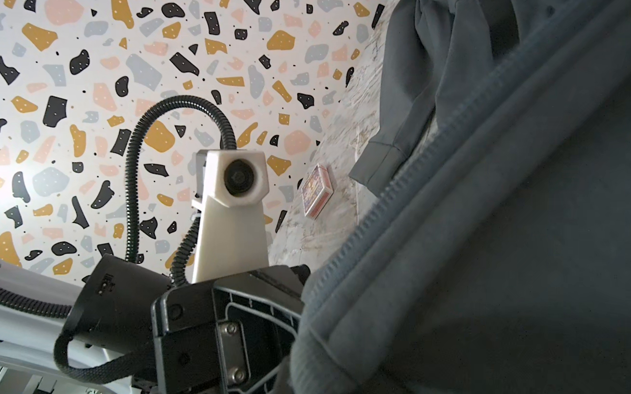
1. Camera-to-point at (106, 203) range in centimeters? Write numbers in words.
Sixty-six centimetres.
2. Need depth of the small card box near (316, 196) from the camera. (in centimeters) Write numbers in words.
Fifty-three centimetres.
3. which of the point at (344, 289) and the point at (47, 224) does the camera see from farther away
The point at (47, 224).
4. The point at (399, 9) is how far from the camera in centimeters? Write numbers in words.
Forty-three centimetres.
